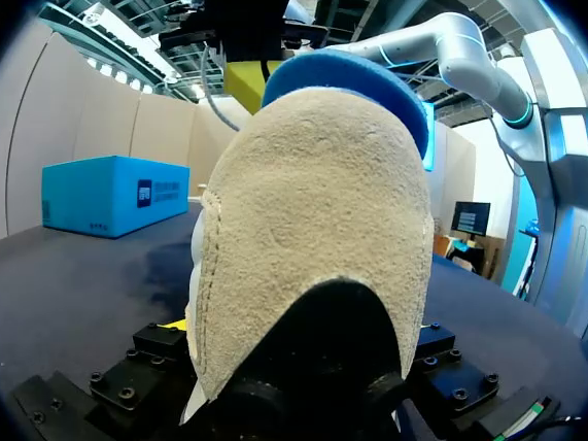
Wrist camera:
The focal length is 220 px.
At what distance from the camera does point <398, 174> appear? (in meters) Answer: Roughly 0.06 meters from the viewpoint.
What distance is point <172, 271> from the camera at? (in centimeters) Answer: About 21 centimeters from the camera.
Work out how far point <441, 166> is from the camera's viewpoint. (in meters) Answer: 2.01 meters or so.
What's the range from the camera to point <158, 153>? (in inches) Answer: The camera is 82 inches from point <158, 153>.
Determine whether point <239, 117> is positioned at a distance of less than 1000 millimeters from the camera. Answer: No.
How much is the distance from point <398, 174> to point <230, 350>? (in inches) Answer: About 3 inches apart.
